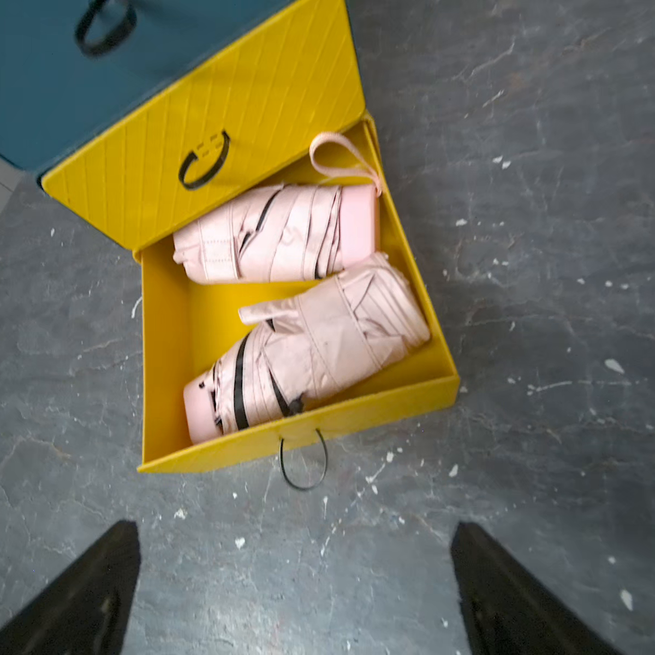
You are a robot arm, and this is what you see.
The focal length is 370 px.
Q: Pushing the black loop handle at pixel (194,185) leftward: does that bring it nearer the image centre?
A: No
Q: Would telling the robot to swing its gripper leftward in the camera frame send it toward it or away from it, with respect to the black loop handle?
A: Toward it
